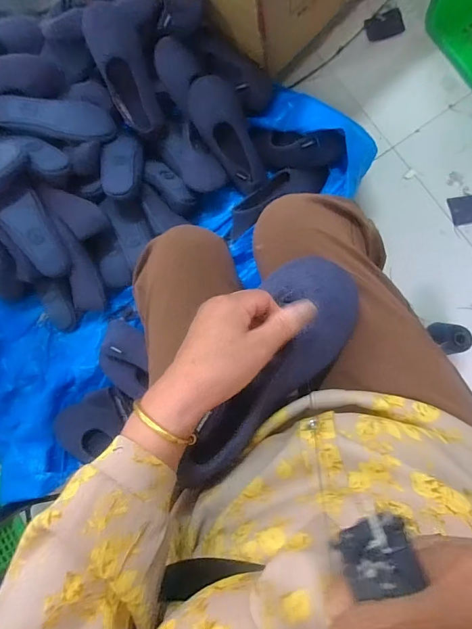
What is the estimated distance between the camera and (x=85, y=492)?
24.4 cm

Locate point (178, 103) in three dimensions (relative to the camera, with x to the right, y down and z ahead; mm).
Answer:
(-125, -460, 823)

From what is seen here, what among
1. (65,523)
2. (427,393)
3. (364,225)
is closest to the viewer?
(65,523)

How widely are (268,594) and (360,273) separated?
0.293 meters

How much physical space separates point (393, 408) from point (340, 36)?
0.922 m

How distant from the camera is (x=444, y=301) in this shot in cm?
83.4

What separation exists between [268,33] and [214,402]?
2.563 feet

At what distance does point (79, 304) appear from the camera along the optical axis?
34.23 inches

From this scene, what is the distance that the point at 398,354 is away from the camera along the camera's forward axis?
0.369 meters

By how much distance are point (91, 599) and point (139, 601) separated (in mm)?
30

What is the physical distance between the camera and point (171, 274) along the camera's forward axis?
1.379ft

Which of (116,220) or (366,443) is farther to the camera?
(116,220)

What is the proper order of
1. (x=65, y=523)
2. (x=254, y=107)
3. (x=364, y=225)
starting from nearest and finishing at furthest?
(x=65, y=523) → (x=364, y=225) → (x=254, y=107)

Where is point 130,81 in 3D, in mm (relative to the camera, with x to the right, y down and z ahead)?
(-223, -491, 794)

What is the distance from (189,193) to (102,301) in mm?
321

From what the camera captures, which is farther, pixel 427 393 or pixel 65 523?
pixel 427 393

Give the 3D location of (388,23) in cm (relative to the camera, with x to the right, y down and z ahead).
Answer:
(34.9, -66.7, 86.2)

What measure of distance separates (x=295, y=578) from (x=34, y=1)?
4.412ft

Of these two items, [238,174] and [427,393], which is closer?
[427,393]

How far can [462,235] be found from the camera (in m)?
0.820

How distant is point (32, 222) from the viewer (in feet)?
2.658

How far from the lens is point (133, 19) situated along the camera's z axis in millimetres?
752

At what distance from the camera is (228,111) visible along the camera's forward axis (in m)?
0.785
